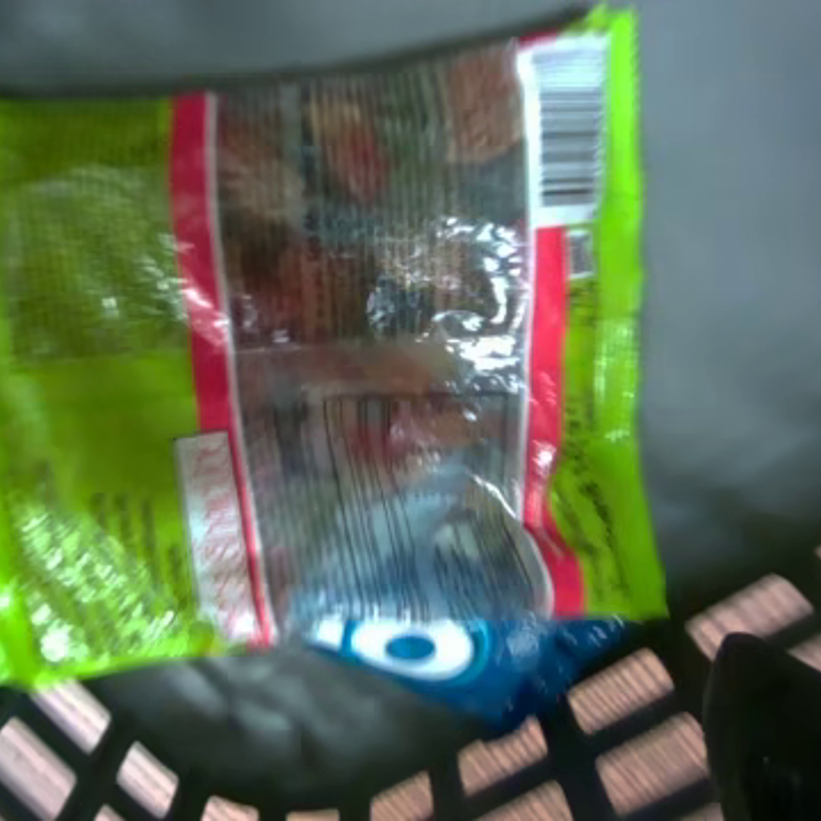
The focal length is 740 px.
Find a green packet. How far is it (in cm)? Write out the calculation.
Position in the image: (258, 304)
Edges: (236, 92), (297, 632)
Size in pixels = sqrt((297 - 236)^2 + (632 - 92)^2) = 543 px
Real size: about 12.7 cm
Distance = focal length * real size / size in pixels = 740 * 12.7 / 543 = 17.3 cm
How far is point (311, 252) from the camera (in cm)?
16.9
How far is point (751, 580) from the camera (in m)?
0.19
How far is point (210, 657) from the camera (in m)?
0.23
